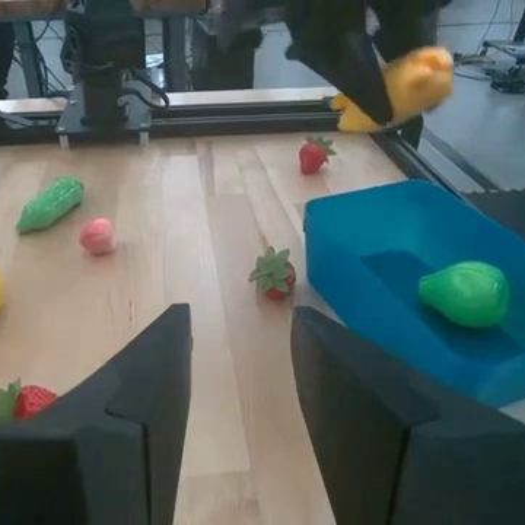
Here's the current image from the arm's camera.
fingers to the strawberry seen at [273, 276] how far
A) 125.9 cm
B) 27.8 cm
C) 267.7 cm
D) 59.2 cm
B
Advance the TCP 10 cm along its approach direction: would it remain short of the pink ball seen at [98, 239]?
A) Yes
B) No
A
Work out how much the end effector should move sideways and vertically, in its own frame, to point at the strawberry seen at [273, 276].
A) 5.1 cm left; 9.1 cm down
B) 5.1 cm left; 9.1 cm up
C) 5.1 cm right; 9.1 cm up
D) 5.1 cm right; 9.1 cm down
D
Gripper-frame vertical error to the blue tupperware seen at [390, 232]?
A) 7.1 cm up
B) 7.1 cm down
B
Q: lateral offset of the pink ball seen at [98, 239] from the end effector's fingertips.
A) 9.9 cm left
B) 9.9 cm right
A
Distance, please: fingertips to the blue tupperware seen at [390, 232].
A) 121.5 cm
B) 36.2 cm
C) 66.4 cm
B
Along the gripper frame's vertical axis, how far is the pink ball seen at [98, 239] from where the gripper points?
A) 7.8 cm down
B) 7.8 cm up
A
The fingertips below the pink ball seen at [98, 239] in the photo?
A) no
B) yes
B
